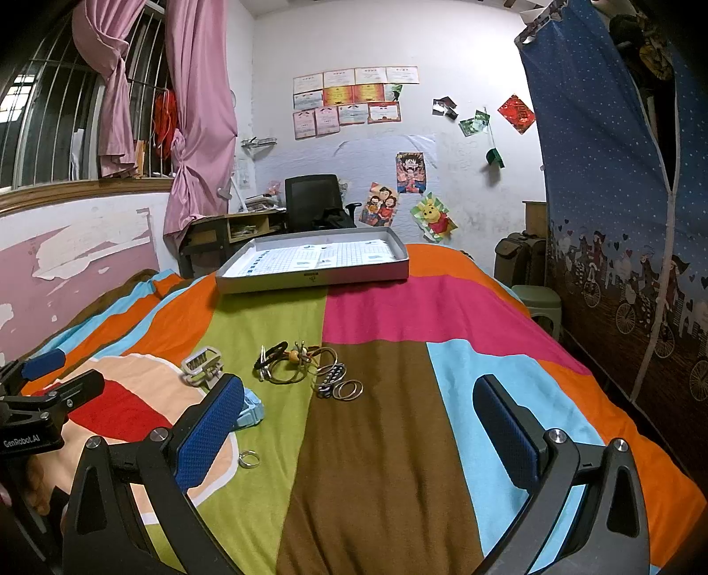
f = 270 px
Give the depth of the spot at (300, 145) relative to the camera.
Maybe 213.0 cm.
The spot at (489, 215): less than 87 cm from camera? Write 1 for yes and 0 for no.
0
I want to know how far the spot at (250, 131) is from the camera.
208.9 cm from the camera.
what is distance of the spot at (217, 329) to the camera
Somewhere near 42.3 cm.
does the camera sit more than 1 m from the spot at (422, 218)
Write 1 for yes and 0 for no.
1
